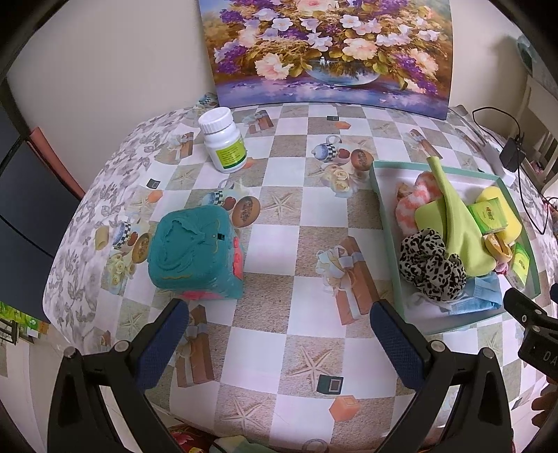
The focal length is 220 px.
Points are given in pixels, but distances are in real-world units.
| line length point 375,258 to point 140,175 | 485 mm. |
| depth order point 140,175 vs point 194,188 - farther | Point 140,175. |
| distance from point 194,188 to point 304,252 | 217 mm. |
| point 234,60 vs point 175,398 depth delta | 189 mm. |
